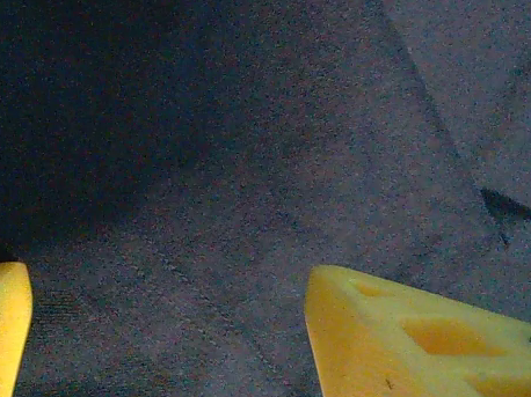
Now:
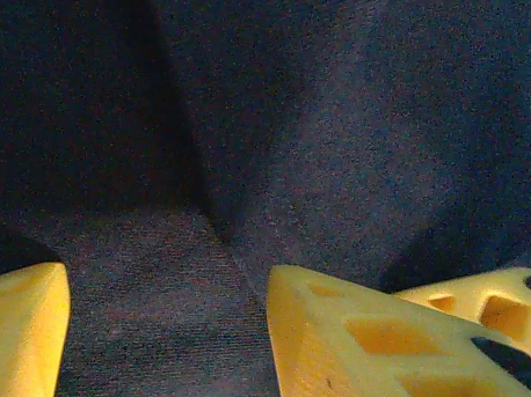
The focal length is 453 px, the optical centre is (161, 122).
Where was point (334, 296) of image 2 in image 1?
on the gripper
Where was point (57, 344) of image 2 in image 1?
on the gripper
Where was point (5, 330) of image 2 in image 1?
on the gripper
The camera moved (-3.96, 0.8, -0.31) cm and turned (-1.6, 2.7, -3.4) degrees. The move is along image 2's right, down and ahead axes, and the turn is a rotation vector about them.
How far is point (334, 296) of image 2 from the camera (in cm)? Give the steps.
Same point in image 1: it moves with the camera, so can't triangulate
Depth by eye ≈ 7.5 cm
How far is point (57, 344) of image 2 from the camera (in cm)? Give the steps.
Same point in image 1: it moves with the camera, so can't triangulate
Depth by eye ≈ 8.6 cm
